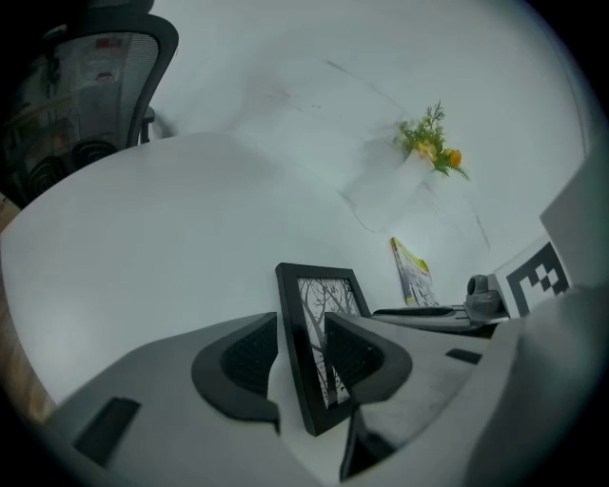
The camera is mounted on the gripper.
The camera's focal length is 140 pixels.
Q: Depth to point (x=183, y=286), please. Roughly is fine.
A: about 87 mm
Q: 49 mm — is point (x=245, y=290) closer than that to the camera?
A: no
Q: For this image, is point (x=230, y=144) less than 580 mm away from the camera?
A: yes
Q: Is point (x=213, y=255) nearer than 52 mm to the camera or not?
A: no
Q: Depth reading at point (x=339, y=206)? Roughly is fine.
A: about 361 mm
